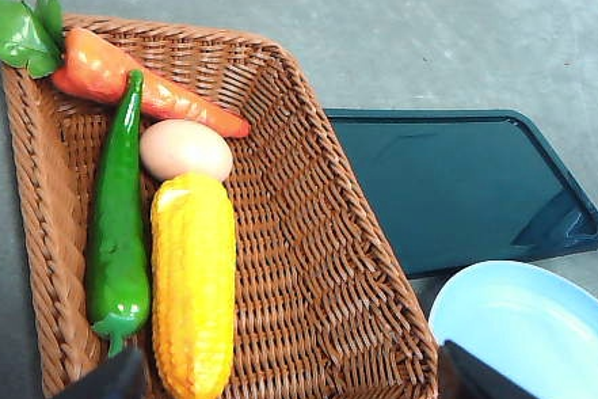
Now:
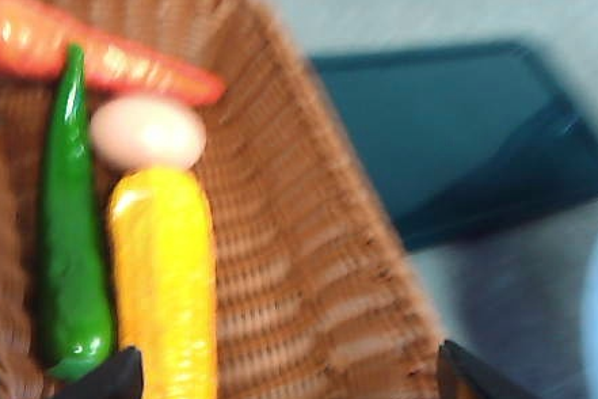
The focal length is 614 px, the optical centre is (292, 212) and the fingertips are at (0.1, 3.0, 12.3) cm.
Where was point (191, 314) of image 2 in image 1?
[216, 286]
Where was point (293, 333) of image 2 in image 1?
[297, 330]
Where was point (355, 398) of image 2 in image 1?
[350, 387]
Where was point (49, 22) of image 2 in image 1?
[116, 53]
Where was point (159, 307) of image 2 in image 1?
[190, 278]
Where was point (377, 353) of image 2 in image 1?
[371, 347]
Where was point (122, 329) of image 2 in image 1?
[158, 296]
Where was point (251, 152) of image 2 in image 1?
[271, 178]
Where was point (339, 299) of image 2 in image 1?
[340, 301]
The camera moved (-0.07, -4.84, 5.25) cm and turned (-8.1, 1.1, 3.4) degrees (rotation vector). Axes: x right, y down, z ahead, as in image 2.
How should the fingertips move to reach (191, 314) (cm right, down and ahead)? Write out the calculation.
Match in image 1: (216, 286)
Lens distortion: small
With the camera's turn undone = (216, 286) rotated by (8.1, -1.1, -3.4) degrees = (207, 204)
Parallax in y = 204 - 314 = -110 px
Pixels from centre = 204 - 212 = -8 px
Depth = (focal length * move down - pixels from centre * move ahead) / parallax = (614 * (-4.84) - (-8) * 5.25) / (-110) = (-2971.76 - (-42)) / (-110) = -2929.76 / (-110) = 26.6 cm
Right of the camera = (x - centre x) * depth / focal length = (191 - 292) * 26.6 / 614 = -4.4 cm
Down from the camera = (y - centre y) * depth / focal length = (314 - 212) * 26.6 / 614 = 4.4 cm
Offset = (right, down, depth) - fingertips = (-4.4, 4.4, 26.6) - (0.1, 3.0, 12.3) = (-4.5, 1.4, 14.3) cm
Is that point where the fingertips would close? no
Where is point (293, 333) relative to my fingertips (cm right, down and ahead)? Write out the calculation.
Match in image 1: (297, 330)
Lens distortion: small
With the camera's turn undone = (297, 330) rotated by (8.1, -1.1, -3.4) degrees = (290, 242)
Parallax in y = 242 - 333 = -91 px
Pixels from centre = 242 - 212 = 30 px
Depth = (focal length * move down - pixels from centre * move ahead) / parallax = (614 * (-4.84) - 30 * 5.25) / (-91) = (-2971.76 - 157.5) / (-91) = -3129.26 / (-91) = 34.4 cm
Right of the camera = (x - centre x) * depth / focal length = (293 - 292) * 34.4 / 614 = 0.1 cm
Down from the camera = (y - centre y) * depth / focal length = (333 - 212) * 34.4 / 614 = 6.8 cm
Offset = (right, down, depth) - fingertips = (0.1, 6.8, 34.4) - (0.1, 3.0, 12.3) = (0.0, 3.8, 22.1) cm
Is that point where the fingertips would close? no
